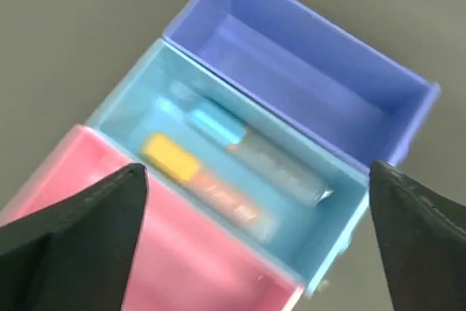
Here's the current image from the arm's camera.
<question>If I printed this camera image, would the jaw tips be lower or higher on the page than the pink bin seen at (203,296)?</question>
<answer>The jaw tips are higher in the camera image.</answer>
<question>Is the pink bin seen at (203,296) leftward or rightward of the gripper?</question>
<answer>Left, I think.</answer>
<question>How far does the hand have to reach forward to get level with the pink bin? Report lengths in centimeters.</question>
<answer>About 1.5 centimetres, forward only.</answer>
